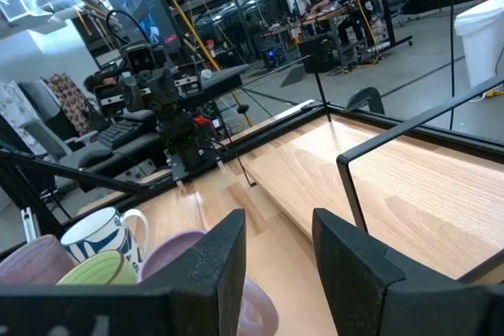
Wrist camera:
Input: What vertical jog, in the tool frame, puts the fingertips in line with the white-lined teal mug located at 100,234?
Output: Down: 174 mm.
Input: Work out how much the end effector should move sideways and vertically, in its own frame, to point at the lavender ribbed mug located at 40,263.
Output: Left: 304 mm; down: 215 mm.
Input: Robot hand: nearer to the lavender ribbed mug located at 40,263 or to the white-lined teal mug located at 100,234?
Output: The white-lined teal mug.
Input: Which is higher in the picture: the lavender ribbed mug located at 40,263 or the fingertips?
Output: The fingertips.
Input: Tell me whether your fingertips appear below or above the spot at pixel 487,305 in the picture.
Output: Above.
